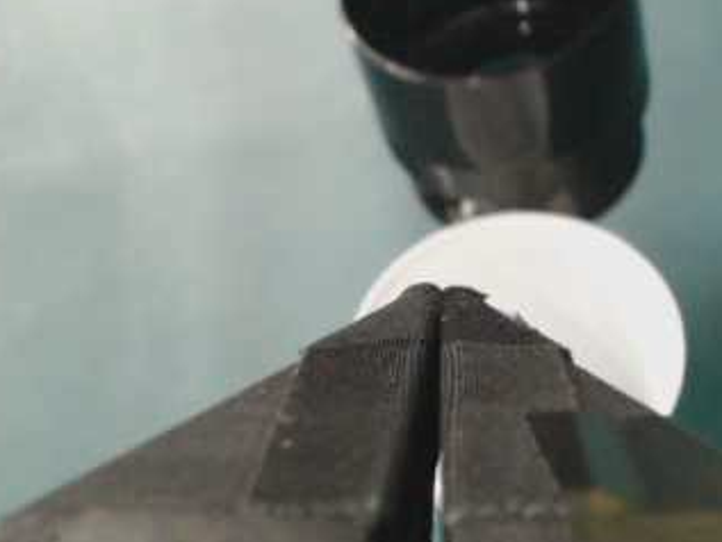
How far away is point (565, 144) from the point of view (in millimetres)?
337

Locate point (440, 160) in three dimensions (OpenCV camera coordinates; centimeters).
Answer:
(1.9, -2.6, 34.2)

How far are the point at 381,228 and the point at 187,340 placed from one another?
0.068 meters

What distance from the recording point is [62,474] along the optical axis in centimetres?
41.9

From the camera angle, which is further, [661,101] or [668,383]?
[661,101]

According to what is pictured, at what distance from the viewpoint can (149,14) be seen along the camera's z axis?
540 mm

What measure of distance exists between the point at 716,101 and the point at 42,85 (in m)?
0.242

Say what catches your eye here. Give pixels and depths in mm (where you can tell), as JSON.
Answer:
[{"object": "white cup", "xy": [606, 288], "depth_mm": 343}, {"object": "holder", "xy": [504, 42]}]

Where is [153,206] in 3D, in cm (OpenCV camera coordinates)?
(-6.7, -2.1, 47.8)

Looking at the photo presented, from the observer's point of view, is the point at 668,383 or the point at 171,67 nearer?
the point at 668,383

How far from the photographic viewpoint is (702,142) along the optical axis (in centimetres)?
43.7

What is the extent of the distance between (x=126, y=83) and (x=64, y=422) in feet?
0.465

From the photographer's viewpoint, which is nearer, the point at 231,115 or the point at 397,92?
the point at 397,92

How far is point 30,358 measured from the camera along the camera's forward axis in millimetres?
450

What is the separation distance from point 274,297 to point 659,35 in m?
0.155

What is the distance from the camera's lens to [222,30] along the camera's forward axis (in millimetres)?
525

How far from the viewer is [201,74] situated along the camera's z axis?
0.513m

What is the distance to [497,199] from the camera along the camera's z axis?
349 mm
